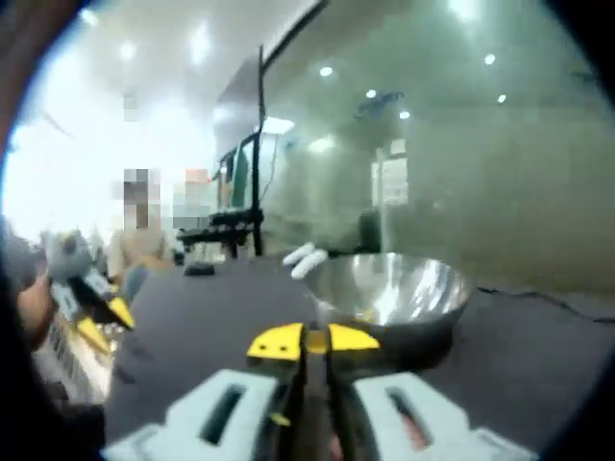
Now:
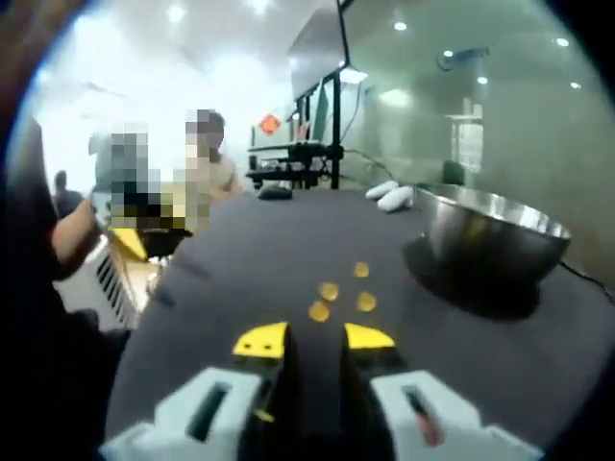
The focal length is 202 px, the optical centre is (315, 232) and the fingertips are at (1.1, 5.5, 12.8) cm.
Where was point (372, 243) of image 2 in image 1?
[291, 310]
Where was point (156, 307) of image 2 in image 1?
[119, 384]
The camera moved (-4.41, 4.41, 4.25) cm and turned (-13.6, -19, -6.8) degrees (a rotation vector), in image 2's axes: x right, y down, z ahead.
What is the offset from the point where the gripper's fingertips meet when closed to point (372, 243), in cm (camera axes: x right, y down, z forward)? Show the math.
Match in image 1: (291, 310)
Lens distortion: too large to triangulate
Depth ≈ 27.7 cm
Right of the camera ≈ 8.0 cm
Down from the camera ≈ 1.6 cm
Offset = (right, down, depth) − fingertips = (8.0, 1.6, 27.7) − (1.1, 5.5, 12.8) = (6.9, -3.9, 14.9) cm
Between the fingers? no
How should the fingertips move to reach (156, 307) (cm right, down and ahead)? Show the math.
Match in image 1: (119, 384)
Lens distortion: too large to triangulate
Depth ≈ 13.3 cm
Right of the camera ≈ -14.7 cm
Down from the camera ≈ 7.0 cm
Offset = (right, down, depth) − fingertips = (-14.7, 7.0, 13.3) − (1.1, 5.5, 12.8) = (-15.8, 1.5, 0.5) cm
Between the fingers? no
